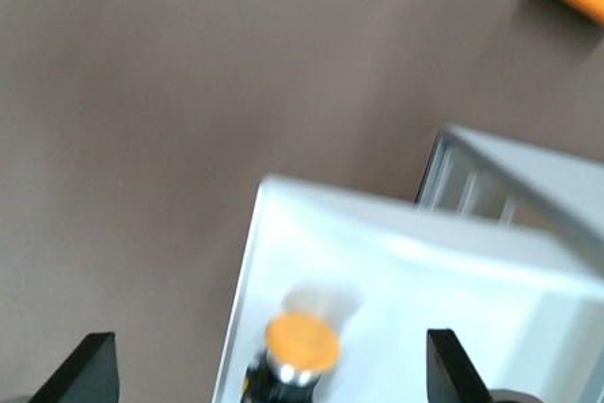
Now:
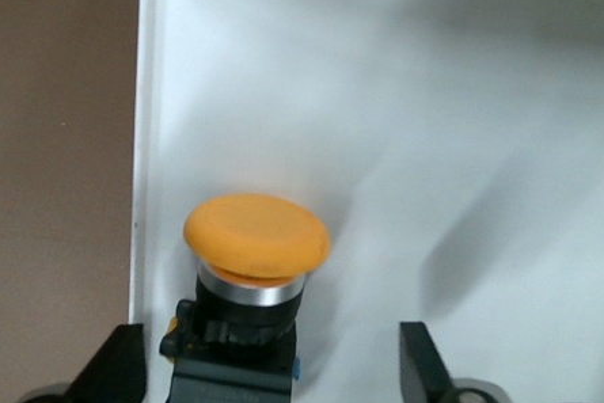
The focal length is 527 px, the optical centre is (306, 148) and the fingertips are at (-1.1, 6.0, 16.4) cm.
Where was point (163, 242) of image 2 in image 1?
[246, 335]
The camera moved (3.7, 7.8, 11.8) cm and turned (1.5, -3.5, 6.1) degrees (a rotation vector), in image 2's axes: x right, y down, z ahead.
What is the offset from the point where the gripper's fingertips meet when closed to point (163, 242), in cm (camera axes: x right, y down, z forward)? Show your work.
Same point in image 1: (246, 335)
Lens distortion: small
Corrected for the turn = (246, 335) rotated by (-1.5, 3.5, -6.1) degrees = (299, 354)
Disparity in x = 299 - 163 = 136 px
Pixels from centre = 299 - 306 = -7 px
Depth = (focal length * move right - pixels from centre * move ahead) / disparity = (527 * 3.7 - (-7) * 11.8) / 136 = (1949.9 - (-82.6)) / 136 = 2032.5 / 136 = 14.9 cm
Right of the camera = (x - centre x) * depth / focal length = (163 - 306) * 14.9 / 527 = -4.0 cm
Down from the camera = (y - centre y) * depth / focal length = (242 - 148) * 14.9 / 527 = 2.7 cm
From the fingertips = (right, down, depth) - fingertips = (-4.0, 2.7, 14.9) - (-1.1, 6.0, 16.4) = (-2.9, -3.3, -1.5) cm
Between the fingers? no
